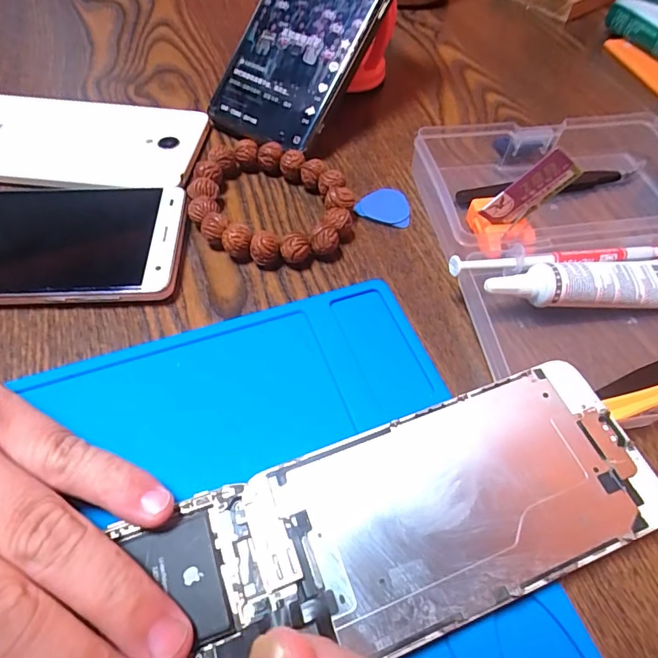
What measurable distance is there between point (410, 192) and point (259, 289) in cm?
10.8

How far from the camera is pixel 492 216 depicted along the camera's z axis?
228 mm

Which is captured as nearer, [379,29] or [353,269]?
[353,269]

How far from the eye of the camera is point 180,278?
222 mm

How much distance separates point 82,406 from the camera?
0.194m

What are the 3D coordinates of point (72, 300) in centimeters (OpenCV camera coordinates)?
(-11.6, -1.3, 21.0)

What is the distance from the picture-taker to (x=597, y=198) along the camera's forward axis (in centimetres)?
27.3

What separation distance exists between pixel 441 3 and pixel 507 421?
40.3cm

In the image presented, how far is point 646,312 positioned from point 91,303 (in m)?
0.254

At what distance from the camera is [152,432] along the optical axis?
0.204 m

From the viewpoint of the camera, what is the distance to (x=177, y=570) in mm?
148

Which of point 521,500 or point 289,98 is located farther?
point 289,98

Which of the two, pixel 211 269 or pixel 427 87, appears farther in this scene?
pixel 427 87

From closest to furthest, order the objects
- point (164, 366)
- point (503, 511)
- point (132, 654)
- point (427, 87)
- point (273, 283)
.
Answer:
point (132, 654) < point (503, 511) < point (164, 366) < point (273, 283) < point (427, 87)

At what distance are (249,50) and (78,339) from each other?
20.1 centimetres

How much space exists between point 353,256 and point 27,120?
251 millimetres

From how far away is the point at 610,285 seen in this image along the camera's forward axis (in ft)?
0.669

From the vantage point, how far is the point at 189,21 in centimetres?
37.7

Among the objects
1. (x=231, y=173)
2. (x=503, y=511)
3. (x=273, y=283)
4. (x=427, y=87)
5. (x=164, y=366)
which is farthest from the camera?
(x=427, y=87)

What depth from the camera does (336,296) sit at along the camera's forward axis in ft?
0.714

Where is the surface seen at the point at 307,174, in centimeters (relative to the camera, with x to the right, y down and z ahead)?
(-1.2, -8.4, 25.3)

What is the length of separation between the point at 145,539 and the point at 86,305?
111 millimetres

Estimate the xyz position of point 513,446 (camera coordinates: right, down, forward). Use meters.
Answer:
(0.066, 0.042, 0.166)
